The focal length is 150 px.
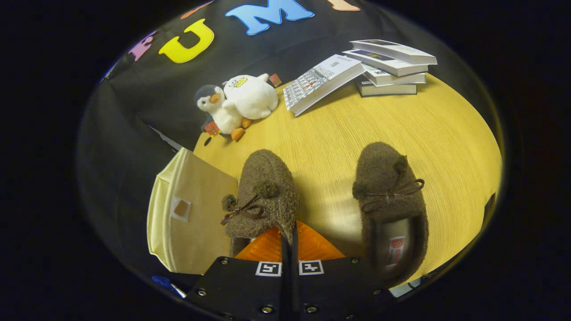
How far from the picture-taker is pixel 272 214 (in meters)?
0.13

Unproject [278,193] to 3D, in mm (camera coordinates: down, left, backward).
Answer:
(31, 11, -141)

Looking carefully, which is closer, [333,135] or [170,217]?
[170,217]

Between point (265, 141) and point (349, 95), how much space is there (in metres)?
0.28

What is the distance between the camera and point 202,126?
40.8 cm

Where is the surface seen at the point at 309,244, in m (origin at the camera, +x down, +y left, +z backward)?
(0.070, -0.015, -0.097)

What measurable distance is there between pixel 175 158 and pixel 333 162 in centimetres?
32.4

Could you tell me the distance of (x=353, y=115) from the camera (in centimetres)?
29.6

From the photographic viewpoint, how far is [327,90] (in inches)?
12.32

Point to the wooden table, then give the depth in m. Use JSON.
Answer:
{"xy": [401, 125], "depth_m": 0.226}

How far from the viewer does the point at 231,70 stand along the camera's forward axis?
534 mm

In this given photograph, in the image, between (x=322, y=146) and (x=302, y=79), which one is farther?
(x=302, y=79)

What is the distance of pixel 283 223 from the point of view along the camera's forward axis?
0.12 meters

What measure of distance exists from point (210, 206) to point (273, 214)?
0.17 metres

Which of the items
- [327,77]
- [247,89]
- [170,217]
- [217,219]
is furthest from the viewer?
[247,89]

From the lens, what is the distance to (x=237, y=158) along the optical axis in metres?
0.42

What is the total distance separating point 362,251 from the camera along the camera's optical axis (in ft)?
0.55

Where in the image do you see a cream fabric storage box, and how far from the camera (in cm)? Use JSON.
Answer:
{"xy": [191, 223], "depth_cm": 17.7}

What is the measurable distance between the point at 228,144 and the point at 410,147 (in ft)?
1.77
